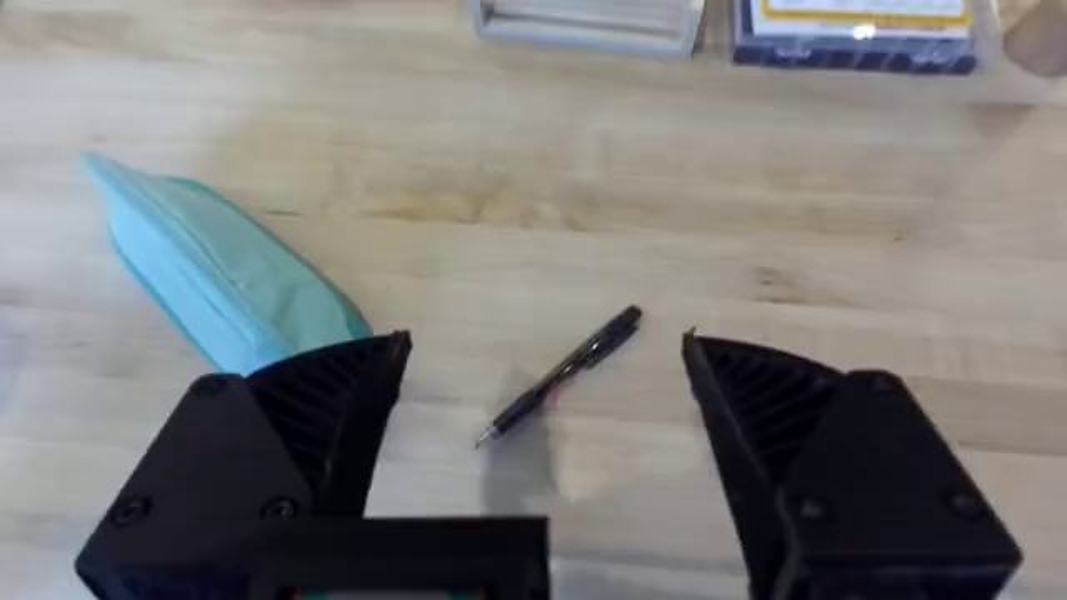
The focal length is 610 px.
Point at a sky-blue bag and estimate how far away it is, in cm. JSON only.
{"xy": [245, 299], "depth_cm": 34.5}
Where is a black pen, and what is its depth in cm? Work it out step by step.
Pixel: (609, 339)
Edge pixels: (476, 445), (641, 312)
Size in the image = √((641 - 476)² + (445 - 312)²) = 212 px
Physical size ≈ 14.2 cm
Distance from the camera = focal length · physical size / size in the image = 610 · 14.2 / 212 = 40.9 cm
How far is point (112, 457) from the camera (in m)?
0.41
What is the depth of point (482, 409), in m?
0.41
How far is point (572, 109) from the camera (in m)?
0.49
